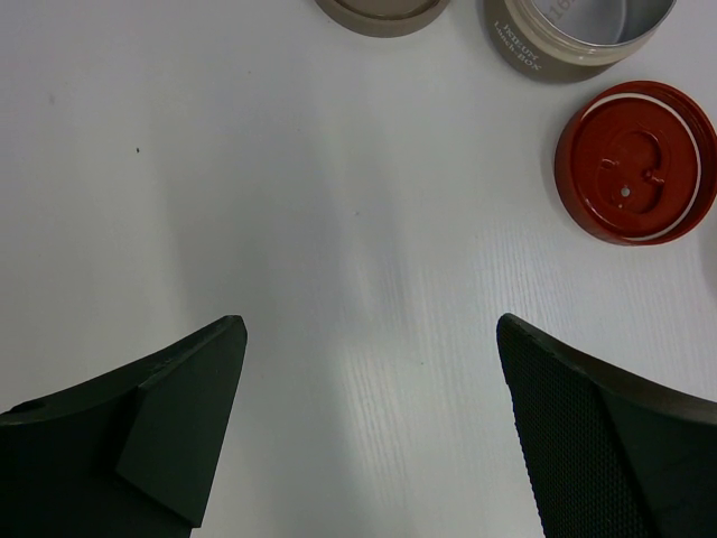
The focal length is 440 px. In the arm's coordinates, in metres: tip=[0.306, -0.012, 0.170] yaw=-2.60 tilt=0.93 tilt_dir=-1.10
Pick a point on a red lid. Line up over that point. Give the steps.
Red lid: at (635, 156)
Where the gripper would land: (349, 310)
Offset right in the image ≈ 0.209 m
Offset up in the image ≈ 0.111 m
Image right, in the arm's axes = (cos(yaw), sin(yaw)) = (cos(-2.60), sin(-2.60)) = (-0.857, -0.516)
Image up, in the arm's axes = (-sin(yaw), cos(yaw)) = (0.516, -0.857)
Move = offset right * image right + offset up * image up = 0.209 * (-0.857, -0.516) + 0.111 * (0.516, -0.857) = (-0.122, -0.203) m
New position = tip + move = (0.306, -0.012) + (-0.122, -0.203) = (0.184, -0.215) m
Distance to move = sqrt((-0.122)^2 + (-0.203)^2) = 0.237 m
Lined up to begin with (within 0.02 m)? 0.237 >= 0.02, so no
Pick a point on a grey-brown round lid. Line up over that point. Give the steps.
Grey-brown round lid: at (370, 17)
Where the gripper would land: (349, 310)
Offset right in the image ≈ 0.013 m
Offset up in the image ≈ 0.201 m
Image right, in the arm's axes = (cos(yaw), sin(yaw)) = (cos(-2.60), sin(-2.60)) = (-0.857, -0.516)
Image up, in the arm's axes = (-sin(yaw), cos(yaw)) = (0.516, -0.857)
Move = offset right * image right + offset up * image up = 0.013 * (-0.857, -0.516) + 0.201 * (0.516, -0.857) = (0.093, -0.179) m
New position = tip + move = (0.306, -0.012) + (0.093, -0.179) = (0.399, -0.191) m
Distance to move = sqrt(0.093^2 + (-0.179)^2) = 0.202 m
Lined up to begin with (within 0.02 m)? 0.202 >= 0.02, so no
